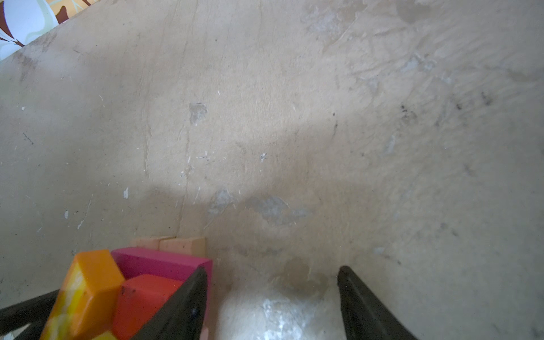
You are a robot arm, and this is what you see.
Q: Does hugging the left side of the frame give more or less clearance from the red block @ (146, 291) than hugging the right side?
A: Less.
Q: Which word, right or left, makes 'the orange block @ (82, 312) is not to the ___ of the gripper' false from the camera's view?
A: Left.
